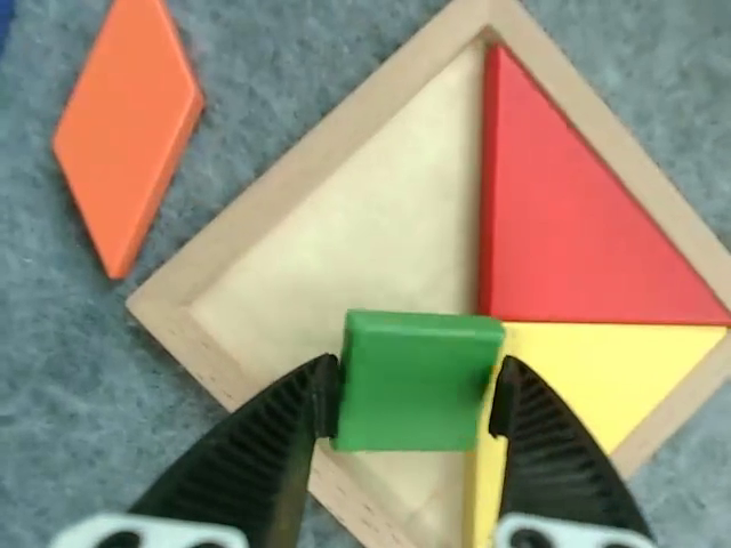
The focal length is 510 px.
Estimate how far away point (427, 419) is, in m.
0.118
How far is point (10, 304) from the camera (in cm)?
12.3
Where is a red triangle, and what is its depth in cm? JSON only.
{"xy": [560, 228], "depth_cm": 13.1}
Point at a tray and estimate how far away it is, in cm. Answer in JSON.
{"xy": [173, 301], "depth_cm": 12.0}
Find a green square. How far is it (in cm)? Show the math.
Pixel: (415, 372)
Endpoints: (344, 380), (486, 386)
Size in the image = √((486 - 344)² + (386 - 380)²) = 142 px
True size ≈ 3.2 cm
Depth = focal length · true size / size in the image = 510 · 3.2 / 142 = 11.5 cm
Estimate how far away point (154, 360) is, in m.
0.128
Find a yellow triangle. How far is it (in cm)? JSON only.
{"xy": [604, 372], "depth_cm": 13.5}
